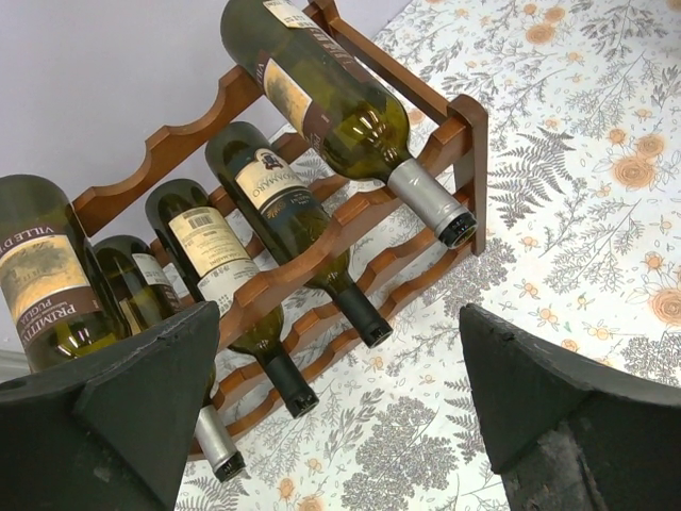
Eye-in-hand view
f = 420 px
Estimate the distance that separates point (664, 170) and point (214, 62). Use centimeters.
~59.2cm.
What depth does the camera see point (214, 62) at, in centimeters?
~56.0cm.
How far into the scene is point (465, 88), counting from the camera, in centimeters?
~62.9cm.
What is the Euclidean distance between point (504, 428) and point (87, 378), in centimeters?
~9.9cm.
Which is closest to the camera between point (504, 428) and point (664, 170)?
Point (504, 428).
